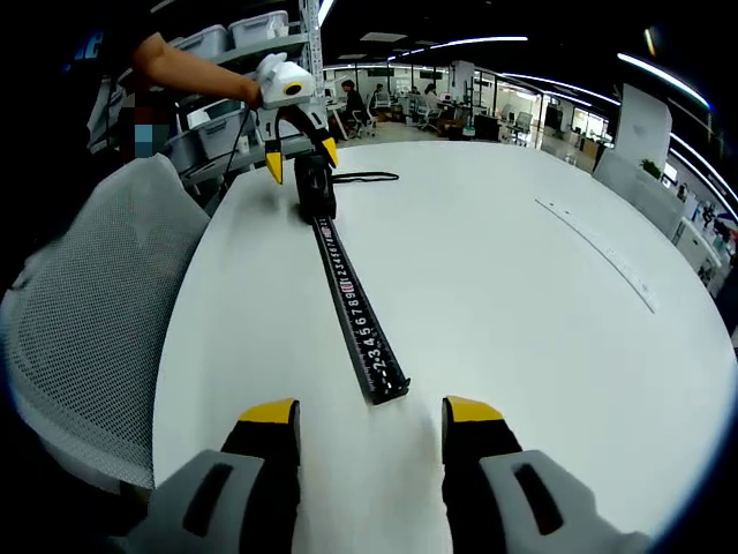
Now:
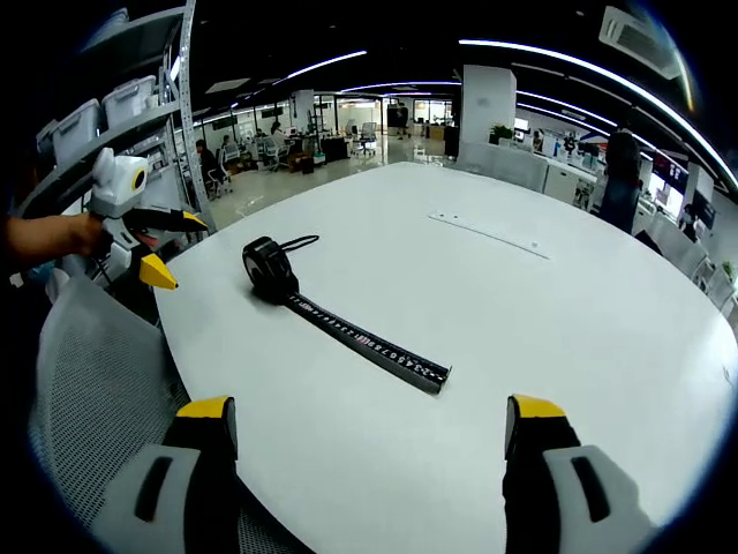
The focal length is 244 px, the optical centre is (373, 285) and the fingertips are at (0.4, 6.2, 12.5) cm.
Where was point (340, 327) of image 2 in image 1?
[338, 263]
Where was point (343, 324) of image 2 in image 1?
[343, 262]
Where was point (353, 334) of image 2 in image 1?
[343, 275]
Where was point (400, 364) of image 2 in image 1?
[358, 336]
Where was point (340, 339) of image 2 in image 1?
[328, 276]
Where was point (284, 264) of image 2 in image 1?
[320, 182]
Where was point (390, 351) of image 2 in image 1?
[361, 314]
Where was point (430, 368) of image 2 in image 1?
[387, 365]
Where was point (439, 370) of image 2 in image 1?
[394, 376]
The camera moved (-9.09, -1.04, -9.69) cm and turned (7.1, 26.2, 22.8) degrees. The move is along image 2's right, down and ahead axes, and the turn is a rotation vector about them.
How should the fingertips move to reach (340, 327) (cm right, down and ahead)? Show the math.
In image 1: (338, 263)
Lens distortion: small
With the camera's turn undone = (338, 263) rotated by (-7.1, -26.2, -22.8) degrees = (209, 335)
Disparity in x = 209 − 340 = -131 px
Pixels from centre = 209 − 373 = -164 px
Depth = (focal length × move right − pixels from centre × move ahead) ÷ disparity = (244 × (-9.09) − (-164) × (-9.69)) ÷ (-131) = (-2217.96 − 1589.16) ÷ (-131) = -3807.12 ÷ (-131) = 29.1 cm
Right of the camera = (x − centre x) × depth ÷ focal length = (340 − 373) × 29.1 ÷ 244 = -3.9 cm
Down from the camera = (y − centre y) × depth ÷ focal length = (327 − 285) × 29.1 ÷ 244 = 5.0 cm
Offset = (right, down, depth) − fingertips = (-3.9, 5.0, 29.1) − (0.4, 6.2, 12.5) = (-4.3, -1.2, 16.6) cm
Between the fingers? no
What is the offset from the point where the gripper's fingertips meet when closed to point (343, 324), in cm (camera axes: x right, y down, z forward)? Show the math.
In image 1: (343, 262)
Lens distortion: small
With the camera's turn undone = (343, 262) rotated by (-7.1, -26.2, -22.8) degrees = (215, 332)
Disparity in x = 215 − 343 = -128 px
Pixels from centre = 215 − 373 = -158 px
Depth = (focal length × move right − pixels from centre × move ahead) ÷ disparity = (244 × (-9.09) − (-158) × (-9.69)) ÷ (-128) = (-2217.96 − 1531.02) ÷ (-128) = -3748.98 ÷ (-128) = 29.3 cm
Right of the camera ≈ -3.8 cm
Down from the camera ≈ 4.8 cm
Offset = (right, down, depth) − fingertips = (-3.8, 4.8, 29.3) − (0.4, 6.2, 12.5) = (-4.2, -1.4, 16.8) cm
Between the fingers? no
